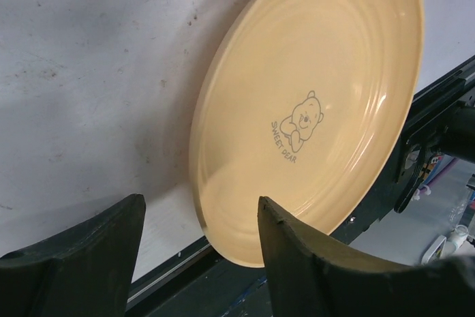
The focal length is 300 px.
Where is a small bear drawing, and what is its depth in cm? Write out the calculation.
Position in the image: (299, 124)
Edges: (288, 138), (319, 103)
Size in pixels = sqrt((319 - 288)**2 + (138 - 103)**2) = 47 px
Real size ~ 3.4 cm
Distance from the camera = focal length * real size / size in pixels = 300 * 3.4 / 47 = 21.7 cm
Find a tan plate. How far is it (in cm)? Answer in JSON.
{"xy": [307, 91], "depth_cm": 19.2}
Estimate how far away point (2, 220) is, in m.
0.12
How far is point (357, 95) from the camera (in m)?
0.22
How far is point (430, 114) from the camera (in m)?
0.33
